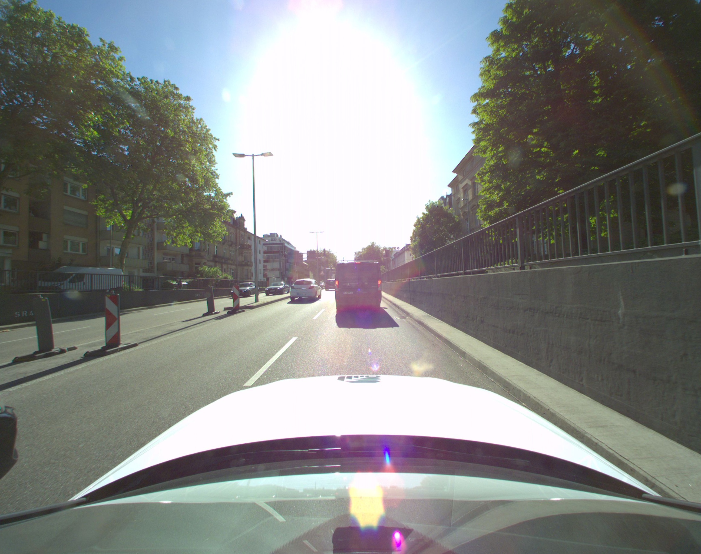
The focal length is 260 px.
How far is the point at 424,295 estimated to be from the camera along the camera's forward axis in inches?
385

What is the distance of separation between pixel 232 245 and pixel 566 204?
62.7m

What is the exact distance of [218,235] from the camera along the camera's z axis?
106 ft

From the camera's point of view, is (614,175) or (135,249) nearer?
(614,175)

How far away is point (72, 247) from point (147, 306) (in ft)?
55.1

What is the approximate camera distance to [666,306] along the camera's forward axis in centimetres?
213

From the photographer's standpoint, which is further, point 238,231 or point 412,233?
point 238,231

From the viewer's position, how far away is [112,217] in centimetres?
2551

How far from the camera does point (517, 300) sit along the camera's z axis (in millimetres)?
4123

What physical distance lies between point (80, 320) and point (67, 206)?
2094 cm

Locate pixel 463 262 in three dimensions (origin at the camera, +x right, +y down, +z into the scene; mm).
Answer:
(2858, -327, 6909)

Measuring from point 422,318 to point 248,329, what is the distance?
17.6 ft

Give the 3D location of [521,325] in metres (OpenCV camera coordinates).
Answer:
(2.56, 0.76, 4.05)

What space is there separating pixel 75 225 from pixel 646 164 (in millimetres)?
38478

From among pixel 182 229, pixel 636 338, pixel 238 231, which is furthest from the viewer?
pixel 238 231

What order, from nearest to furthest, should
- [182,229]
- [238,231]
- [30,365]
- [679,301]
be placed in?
[679,301] < [30,365] < [182,229] < [238,231]

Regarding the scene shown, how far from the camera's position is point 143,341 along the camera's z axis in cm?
641

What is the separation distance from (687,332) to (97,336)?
1170cm

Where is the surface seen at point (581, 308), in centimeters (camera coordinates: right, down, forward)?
(254, 37, 295)

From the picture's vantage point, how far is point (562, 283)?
319 centimetres

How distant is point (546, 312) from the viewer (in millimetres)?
3484

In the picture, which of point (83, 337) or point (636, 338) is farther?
point (83, 337)

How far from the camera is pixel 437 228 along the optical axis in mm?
41273
